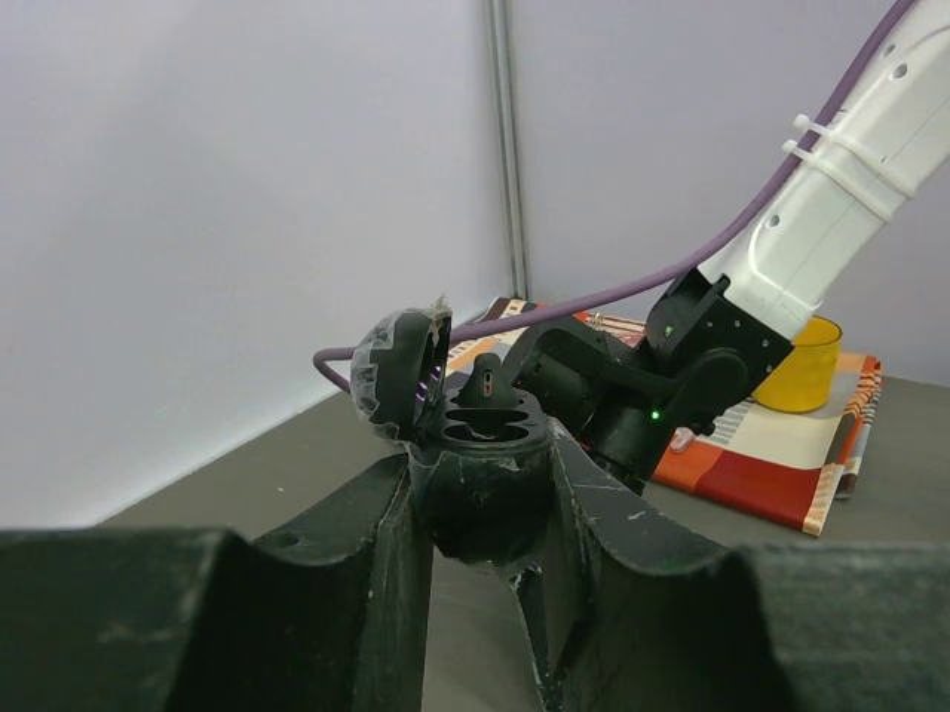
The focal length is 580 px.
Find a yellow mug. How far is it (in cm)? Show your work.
Pixel: (796, 386)
Edge pixels: (780, 410), (841, 329)
Size in the image = sqrt((841 - 780)^2 + (410 - 329)^2) = 101 px
Actual size ≈ 10.6 cm
Distance from the camera = focal length * actual size / size in the image = 580 * 10.6 / 101 = 60.9 cm
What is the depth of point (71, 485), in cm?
60.4
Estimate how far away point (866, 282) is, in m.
0.72
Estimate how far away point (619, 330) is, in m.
0.85
